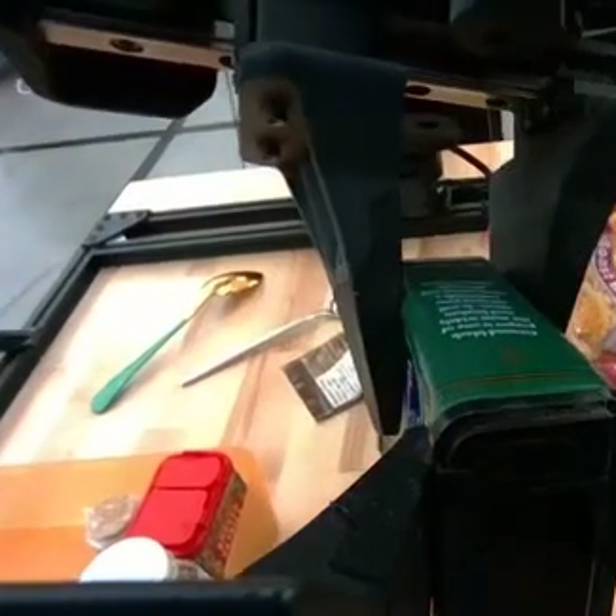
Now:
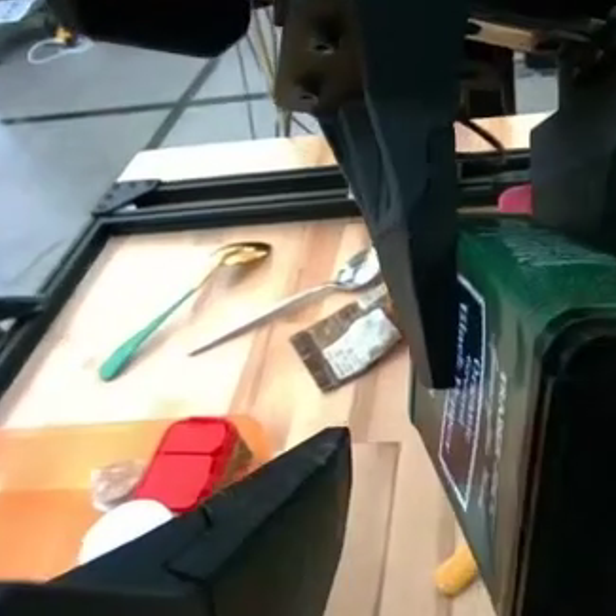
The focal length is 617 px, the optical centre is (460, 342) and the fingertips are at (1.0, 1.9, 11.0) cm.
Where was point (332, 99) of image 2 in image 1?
[292, 158]
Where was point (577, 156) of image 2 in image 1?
[525, 206]
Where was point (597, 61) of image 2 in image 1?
[544, 117]
